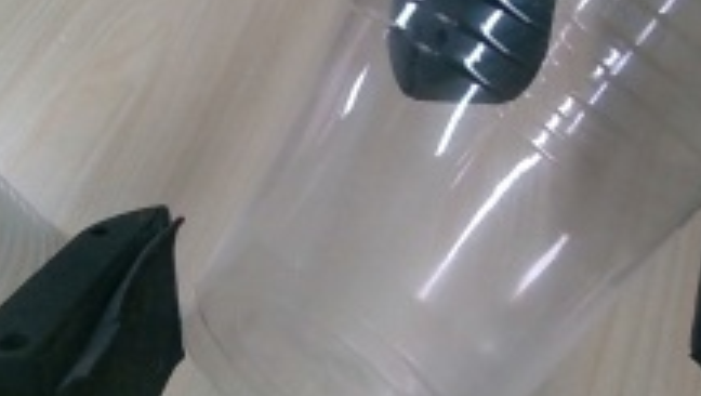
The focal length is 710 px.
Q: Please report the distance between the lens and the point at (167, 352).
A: Its depth is about 9.4 cm.
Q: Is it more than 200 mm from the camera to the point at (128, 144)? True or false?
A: True
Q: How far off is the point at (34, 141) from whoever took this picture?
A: The depth is 25.1 cm.
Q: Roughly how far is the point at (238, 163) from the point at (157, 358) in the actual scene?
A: Looks like 13.5 cm.
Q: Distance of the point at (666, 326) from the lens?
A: 16.0 cm or so.
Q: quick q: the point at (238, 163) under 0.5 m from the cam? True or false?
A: True
